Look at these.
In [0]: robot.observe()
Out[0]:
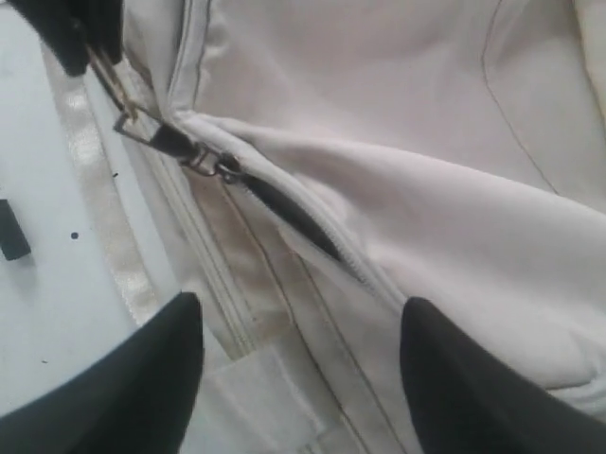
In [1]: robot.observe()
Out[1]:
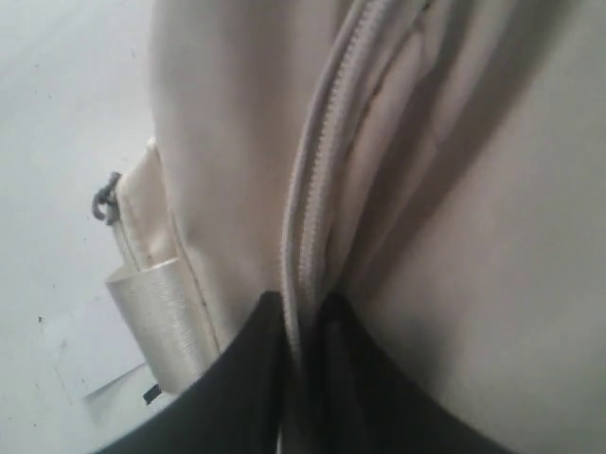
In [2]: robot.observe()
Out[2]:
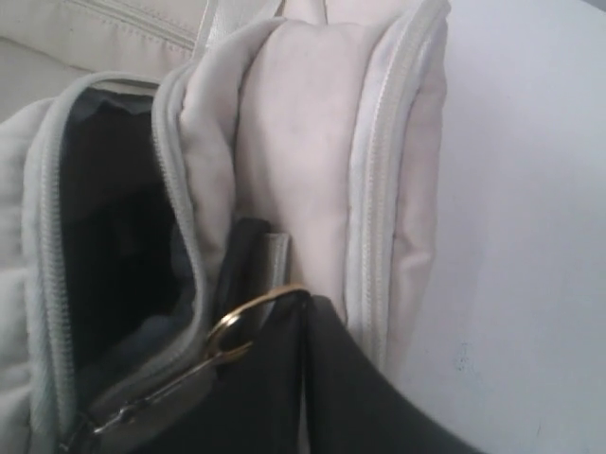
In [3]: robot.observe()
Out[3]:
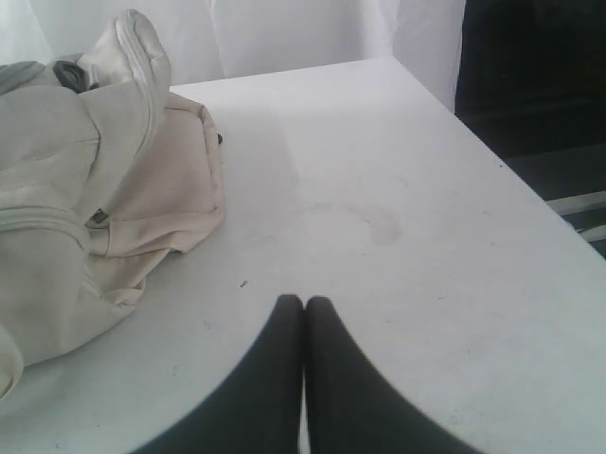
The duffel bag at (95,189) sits 290 mm from the camera.
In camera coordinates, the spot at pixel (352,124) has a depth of 549 mm.
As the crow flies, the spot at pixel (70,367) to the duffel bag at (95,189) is 116 mm.
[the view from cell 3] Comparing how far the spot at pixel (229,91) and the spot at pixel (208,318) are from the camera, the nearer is the spot at pixel (208,318).
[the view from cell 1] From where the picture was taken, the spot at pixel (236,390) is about 75 mm away.
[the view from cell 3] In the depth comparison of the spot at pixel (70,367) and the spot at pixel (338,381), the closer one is the spot at pixel (338,381).
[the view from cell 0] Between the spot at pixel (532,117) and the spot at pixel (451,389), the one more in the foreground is the spot at pixel (451,389).
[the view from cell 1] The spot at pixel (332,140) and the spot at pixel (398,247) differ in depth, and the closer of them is the spot at pixel (332,140).
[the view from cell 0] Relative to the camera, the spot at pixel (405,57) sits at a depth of 298 mm.
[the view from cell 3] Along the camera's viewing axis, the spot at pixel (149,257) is 355 mm out.
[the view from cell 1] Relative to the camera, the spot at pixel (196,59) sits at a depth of 118 mm.
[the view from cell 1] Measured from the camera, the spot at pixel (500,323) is 127 mm away.
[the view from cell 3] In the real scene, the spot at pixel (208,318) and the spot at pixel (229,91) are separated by 423 mm, point to point.
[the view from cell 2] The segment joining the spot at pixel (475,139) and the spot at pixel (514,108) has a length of 44 mm.
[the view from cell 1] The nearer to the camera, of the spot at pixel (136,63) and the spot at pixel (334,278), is the spot at pixel (334,278).
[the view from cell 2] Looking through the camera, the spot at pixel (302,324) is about 100 mm away.
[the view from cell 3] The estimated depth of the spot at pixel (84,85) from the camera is 334 mm.
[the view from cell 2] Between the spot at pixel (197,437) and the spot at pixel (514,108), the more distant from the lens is the spot at pixel (514,108).
